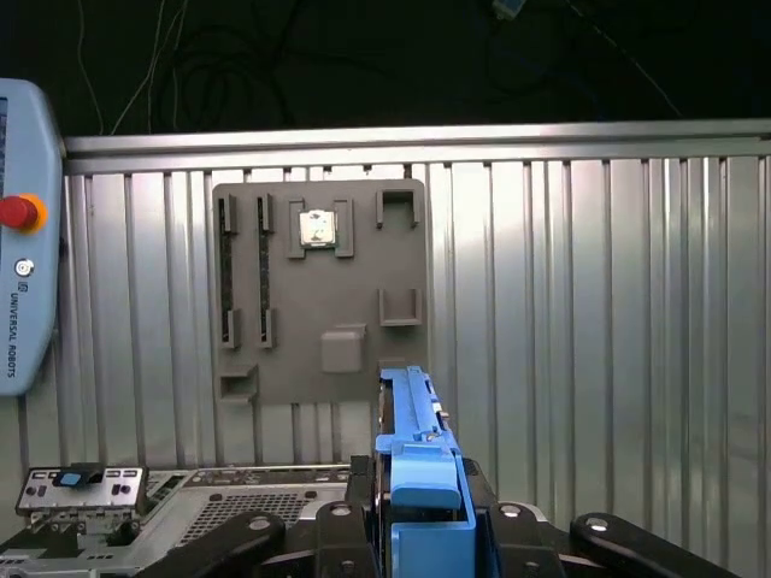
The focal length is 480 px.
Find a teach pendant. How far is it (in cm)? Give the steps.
Pixel: (23, 229)
Opposite edges: (31, 84), (31, 387)
Size in pixels = 387 - 84 = 303 px
True size ≈ 28.2 cm
Distance from the camera = focal length × true size / size in pixels = 480 × 28.2 / 303 = 44.7 cm
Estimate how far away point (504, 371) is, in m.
0.48
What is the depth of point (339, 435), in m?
0.48
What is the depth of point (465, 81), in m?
1.28
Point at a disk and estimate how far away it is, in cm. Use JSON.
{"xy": [413, 422], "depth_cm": 16.7}
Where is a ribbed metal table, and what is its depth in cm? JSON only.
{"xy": [601, 336], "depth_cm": 47.7}
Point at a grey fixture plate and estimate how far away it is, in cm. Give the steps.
Pixel: (318, 289)
Opposite edges: (319, 183), (319, 401)
Size in pixels = 401 - 183 = 218 px
True size ≈ 21.3 cm
Distance from the camera = focal length × true size / size in pixels = 480 × 21.3 / 218 = 46.9 cm
